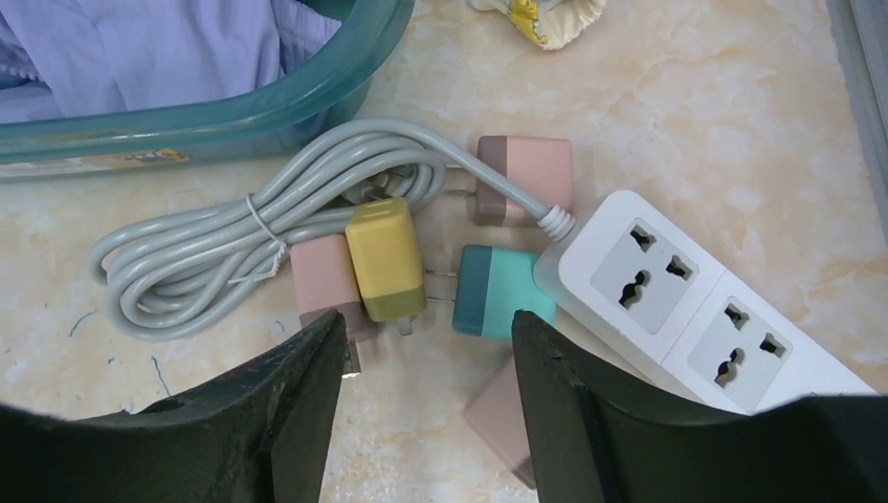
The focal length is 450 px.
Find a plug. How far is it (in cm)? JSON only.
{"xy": [383, 246], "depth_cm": 18.5}
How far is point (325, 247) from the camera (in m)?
0.197
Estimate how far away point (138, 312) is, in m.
0.216
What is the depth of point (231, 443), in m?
0.064
